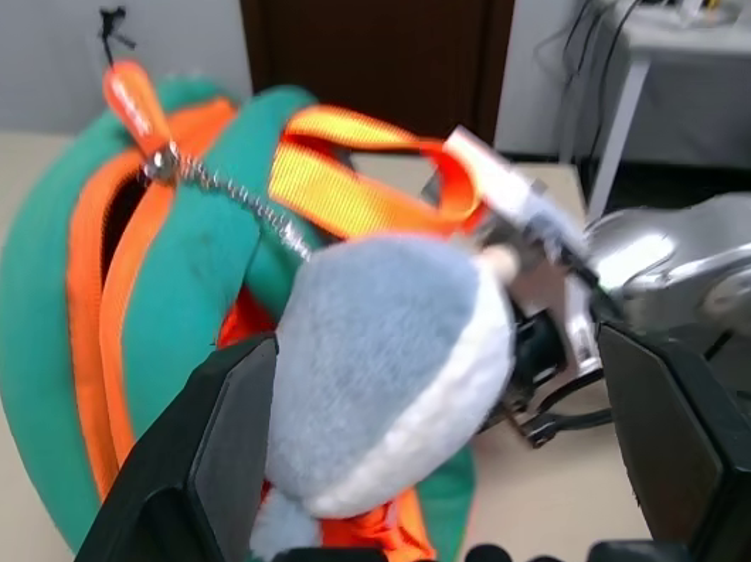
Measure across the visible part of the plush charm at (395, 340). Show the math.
Physical size: about 7.3 cm
Endpoints: (376, 508), (408, 235)
Size in pixels = sqrt((408 - 376)^2 + (508 - 235)^2) = 275 px
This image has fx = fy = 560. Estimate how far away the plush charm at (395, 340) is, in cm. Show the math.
Distance = focal length * physical size / size in pixels = 560 * 7.3 / 275 = 14.9 cm
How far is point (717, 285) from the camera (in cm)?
25.6
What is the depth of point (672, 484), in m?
0.087
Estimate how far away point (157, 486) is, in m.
0.075
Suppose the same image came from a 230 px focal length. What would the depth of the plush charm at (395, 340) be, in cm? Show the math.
Distance = focal length * physical size / size in pixels = 230 * 7.3 / 275 = 6.1 cm
